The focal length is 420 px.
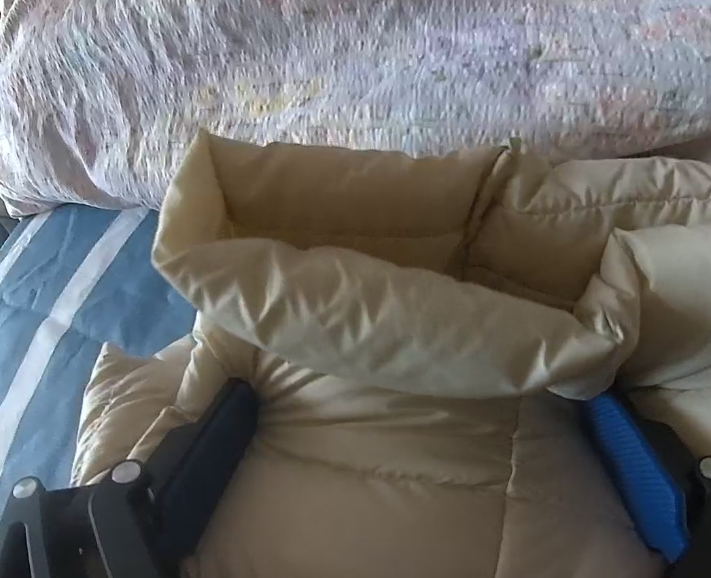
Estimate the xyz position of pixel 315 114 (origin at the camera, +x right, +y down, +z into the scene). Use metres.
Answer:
(-0.015, -0.060, 0.136)

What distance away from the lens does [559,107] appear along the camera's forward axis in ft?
0.326

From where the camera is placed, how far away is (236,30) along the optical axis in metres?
0.135

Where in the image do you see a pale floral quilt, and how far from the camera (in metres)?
(422, 32), 0.119 metres

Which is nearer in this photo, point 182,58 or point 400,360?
point 400,360

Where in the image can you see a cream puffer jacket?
(422, 542)

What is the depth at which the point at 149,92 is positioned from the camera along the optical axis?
16.2 cm

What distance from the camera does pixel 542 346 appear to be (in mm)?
74

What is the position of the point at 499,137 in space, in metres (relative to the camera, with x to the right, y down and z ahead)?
(0.041, -0.044, 0.109)

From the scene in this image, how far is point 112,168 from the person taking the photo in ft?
0.598

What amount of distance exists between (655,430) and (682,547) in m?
0.032

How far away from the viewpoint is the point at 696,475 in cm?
5.3

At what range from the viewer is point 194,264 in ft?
0.253

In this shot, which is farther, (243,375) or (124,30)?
(124,30)

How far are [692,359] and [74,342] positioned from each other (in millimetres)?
246

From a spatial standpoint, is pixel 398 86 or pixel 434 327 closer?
pixel 434 327

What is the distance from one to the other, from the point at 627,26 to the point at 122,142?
21.7 cm

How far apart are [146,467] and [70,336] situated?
5.86 inches

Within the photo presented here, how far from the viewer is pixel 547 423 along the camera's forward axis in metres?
0.096
